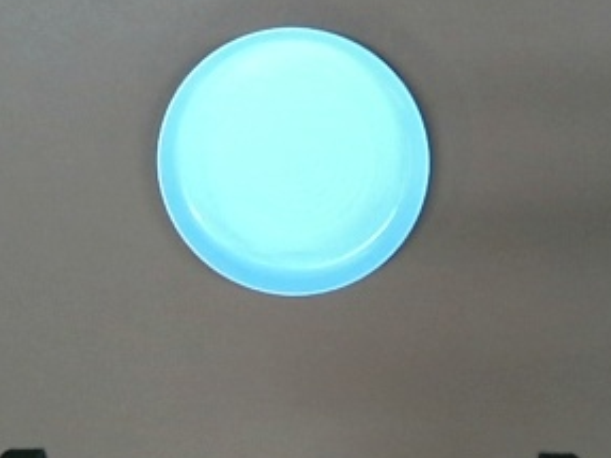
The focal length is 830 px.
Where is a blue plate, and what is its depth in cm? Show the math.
Position in the image: (290, 152)
Endpoints: (158, 161), (428, 161)
Size in pixels = 428 − 158 = 270 px
True size ≈ 18.5 cm
Depth = focal length × true size / size in pixels = 830 × 18.5 / 270 = 56.9 cm
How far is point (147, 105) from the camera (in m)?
0.574
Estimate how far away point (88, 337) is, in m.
0.612
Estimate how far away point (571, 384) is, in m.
0.616
